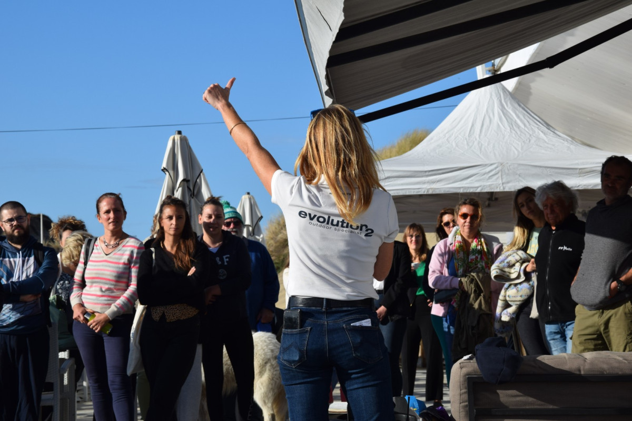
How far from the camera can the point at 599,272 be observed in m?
4.25

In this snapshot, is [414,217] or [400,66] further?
[414,217]

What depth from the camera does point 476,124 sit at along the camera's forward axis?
28.5ft

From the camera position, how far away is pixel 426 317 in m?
7.63

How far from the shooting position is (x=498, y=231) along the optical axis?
11.6 meters

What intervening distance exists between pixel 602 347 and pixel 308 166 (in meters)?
2.78

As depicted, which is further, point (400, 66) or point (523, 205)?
point (523, 205)

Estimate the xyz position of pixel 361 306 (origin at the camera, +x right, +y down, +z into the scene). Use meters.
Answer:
(0.15, 0.32, 2.36)

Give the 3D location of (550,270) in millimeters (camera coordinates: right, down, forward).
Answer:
(1650, 425, 4918)

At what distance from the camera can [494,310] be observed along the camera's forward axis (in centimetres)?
608

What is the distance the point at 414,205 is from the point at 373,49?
5155 mm

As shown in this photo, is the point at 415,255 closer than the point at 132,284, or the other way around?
the point at 132,284

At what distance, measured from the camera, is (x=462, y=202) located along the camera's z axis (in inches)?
244

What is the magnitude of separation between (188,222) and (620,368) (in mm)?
3294

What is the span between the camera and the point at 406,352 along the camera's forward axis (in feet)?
25.6

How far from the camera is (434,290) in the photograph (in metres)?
6.61

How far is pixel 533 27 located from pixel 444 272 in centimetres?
294

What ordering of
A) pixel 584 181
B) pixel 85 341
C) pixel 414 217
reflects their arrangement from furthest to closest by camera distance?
pixel 414 217 → pixel 584 181 → pixel 85 341

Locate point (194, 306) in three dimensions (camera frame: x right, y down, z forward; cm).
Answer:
(-88, 70, 506)

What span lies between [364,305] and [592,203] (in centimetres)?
705

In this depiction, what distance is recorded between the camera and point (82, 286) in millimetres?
5375

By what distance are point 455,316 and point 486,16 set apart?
3.25m

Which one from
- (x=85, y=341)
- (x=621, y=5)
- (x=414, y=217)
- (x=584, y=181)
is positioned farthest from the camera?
(x=414, y=217)
